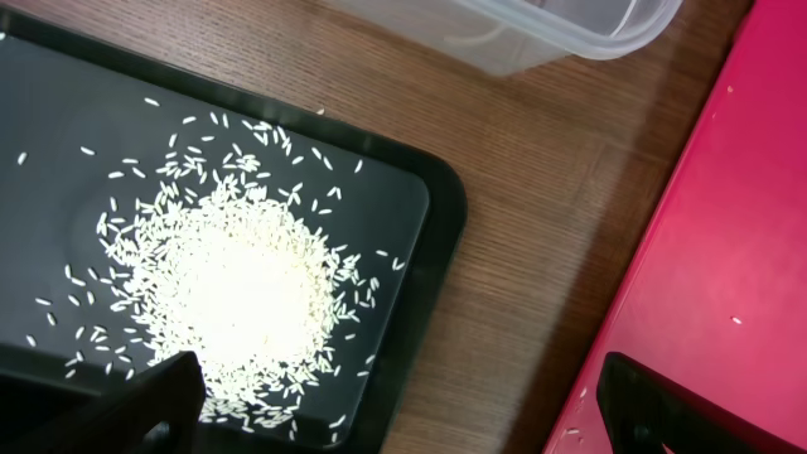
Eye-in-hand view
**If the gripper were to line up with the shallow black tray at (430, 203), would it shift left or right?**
right

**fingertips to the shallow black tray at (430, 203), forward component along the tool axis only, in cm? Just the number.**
12.7

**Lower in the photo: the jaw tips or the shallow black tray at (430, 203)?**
the jaw tips

